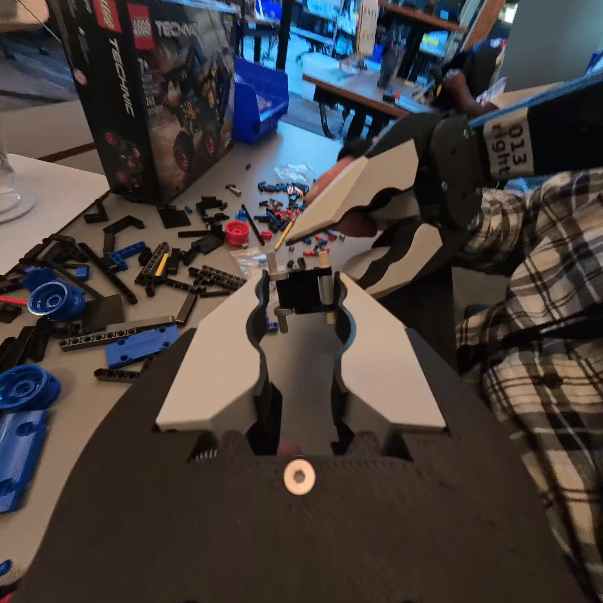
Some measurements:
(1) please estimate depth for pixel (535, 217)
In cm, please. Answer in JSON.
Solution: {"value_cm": 31.0}
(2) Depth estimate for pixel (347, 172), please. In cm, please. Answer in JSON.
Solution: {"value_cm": 14.0}
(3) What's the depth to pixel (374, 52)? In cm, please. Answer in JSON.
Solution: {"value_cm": 485.4}
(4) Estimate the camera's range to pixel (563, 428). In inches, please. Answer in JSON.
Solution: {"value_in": 7.2}
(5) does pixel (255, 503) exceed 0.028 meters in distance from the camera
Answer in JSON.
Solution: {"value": true}
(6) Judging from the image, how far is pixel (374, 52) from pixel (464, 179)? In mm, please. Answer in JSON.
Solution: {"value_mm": 6750}
